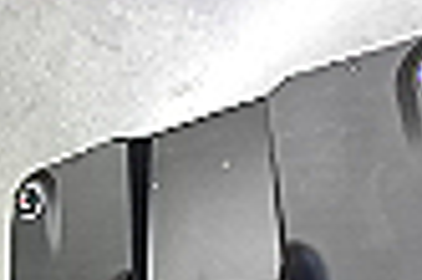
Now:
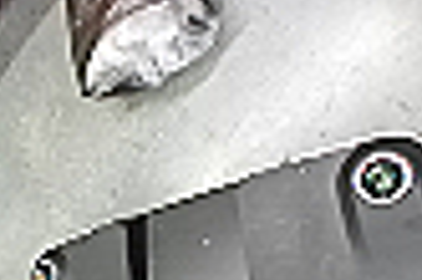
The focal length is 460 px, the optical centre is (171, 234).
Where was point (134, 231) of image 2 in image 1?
[137, 150]
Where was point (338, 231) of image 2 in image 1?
[394, 136]
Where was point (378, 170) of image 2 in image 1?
out of view
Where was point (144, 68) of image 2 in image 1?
out of view
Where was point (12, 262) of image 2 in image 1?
out of view
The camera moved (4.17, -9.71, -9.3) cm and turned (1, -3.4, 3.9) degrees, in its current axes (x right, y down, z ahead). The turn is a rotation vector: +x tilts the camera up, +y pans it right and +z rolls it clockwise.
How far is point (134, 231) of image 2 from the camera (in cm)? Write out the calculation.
Same point in image 1: (137, 150)
Lens distortion: small
Without the rotation = (137, 150) rotated by (-1, 3.4, -3.9) degrees = (159, 160)
Disparity in y = 160 − 231 = -71 px
Pixels from centre = 160 − 234 = -74 px
Depth = (focal length × move down − pixels from centre × move ahead) / disparity = (460 × (-9.71) − (-74) × (-9.3)) / (-71) = (-4466.6 − 688.2) / (-71) = -5154.8 / (-71) = 72.6 cm
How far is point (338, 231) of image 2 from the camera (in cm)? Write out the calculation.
Same point in image 1: (394, 136)
Lens distortion: small
Without the rotation = (394, 136) rotated by (-1, 3.4, -3.9) degrees = (421, 125)
Disparity in y = 125 − 231 = -106 px
Pixels from centre = 125 − 234 = -109 px
Depth = (focal length × move down − pixels from centre × move ahead) / disparity = (460 × (-9.71) − (-109) × (-9.3)) / (-106) = (-4466.6 − 1013.7) / (-106) = -5480.3 / (-106) = 51.7 cm
